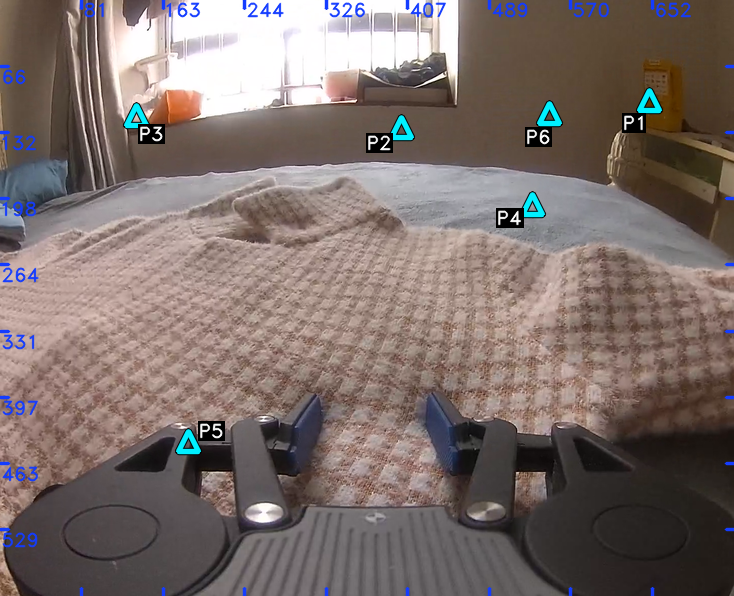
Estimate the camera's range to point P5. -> The scene depth at point P5 is 0.08 meters.
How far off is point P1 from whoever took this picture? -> The camera sees point P1 at a depth of 0.95 meters.
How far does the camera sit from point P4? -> Judging by eye, point P4 is 0.45 meters from the camera.
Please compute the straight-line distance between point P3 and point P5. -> Measured point to point, point P3 and point P5 are 1.91 meters apart.
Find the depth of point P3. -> From where the picture was taken, point P3 is about 1.40 meters away.
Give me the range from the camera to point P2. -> The range from the camera to point P2 is 1.28 meters.
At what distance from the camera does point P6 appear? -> Point P6 has a depth from the camera of 1.16 meters.
